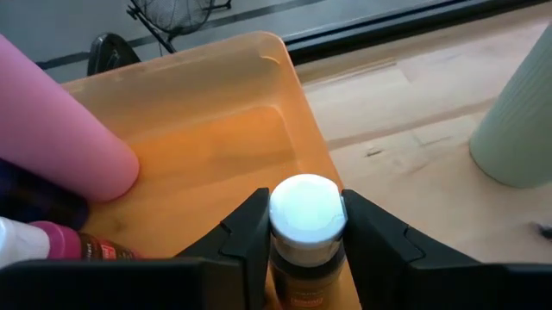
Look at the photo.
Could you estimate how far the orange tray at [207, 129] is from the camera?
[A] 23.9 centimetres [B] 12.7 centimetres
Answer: A
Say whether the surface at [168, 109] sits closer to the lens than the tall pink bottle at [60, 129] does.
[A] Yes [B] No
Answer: B
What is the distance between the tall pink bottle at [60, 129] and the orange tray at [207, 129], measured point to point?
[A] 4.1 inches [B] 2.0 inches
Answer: A
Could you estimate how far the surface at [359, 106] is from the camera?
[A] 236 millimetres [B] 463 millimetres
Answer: A
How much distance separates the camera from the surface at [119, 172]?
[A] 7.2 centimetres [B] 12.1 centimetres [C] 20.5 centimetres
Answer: C
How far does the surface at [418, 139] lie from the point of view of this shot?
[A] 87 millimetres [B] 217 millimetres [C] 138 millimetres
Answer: B
